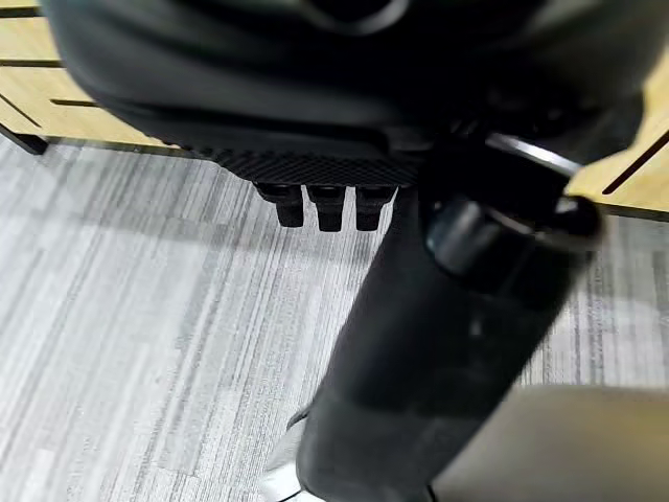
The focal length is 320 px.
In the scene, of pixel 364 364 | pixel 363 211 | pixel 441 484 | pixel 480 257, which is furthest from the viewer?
pixel 363 211

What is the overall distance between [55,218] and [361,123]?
1079mm

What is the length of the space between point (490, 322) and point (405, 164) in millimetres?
34

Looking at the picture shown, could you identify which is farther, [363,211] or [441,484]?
[363,211]

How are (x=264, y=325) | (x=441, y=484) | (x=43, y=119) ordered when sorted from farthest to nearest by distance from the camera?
(x=43, y=119), (x=264, y=325), (x=441, y=484)

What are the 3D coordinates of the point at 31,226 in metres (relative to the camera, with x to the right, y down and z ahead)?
(-0.821, -0.092, 0.815)

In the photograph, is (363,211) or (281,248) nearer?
(363,211)

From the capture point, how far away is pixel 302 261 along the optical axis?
70.6 centimetres

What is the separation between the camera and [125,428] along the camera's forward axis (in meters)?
0.615

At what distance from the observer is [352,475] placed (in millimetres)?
94

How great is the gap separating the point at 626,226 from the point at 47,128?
1.394 m

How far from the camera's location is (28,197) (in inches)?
33.35

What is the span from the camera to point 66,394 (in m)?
0.649

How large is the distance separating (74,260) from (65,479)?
1.531 ft

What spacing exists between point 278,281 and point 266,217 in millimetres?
167

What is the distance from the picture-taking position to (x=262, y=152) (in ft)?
0.210

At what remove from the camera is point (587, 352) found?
1.921ft

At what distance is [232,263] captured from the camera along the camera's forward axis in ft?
2.370

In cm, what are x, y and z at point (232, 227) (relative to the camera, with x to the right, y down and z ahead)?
(-27.9, -8.3, 75.4)

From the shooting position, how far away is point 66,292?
2.423 ft

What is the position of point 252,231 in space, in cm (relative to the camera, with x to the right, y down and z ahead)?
(-22.9, -7.2, 74.5)

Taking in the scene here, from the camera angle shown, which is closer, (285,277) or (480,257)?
(480,257)
